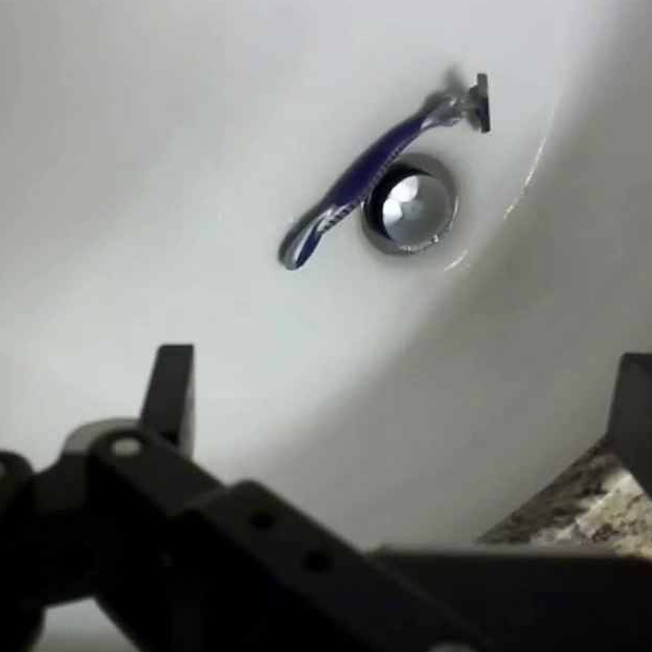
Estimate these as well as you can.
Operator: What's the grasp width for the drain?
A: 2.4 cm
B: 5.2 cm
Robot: B
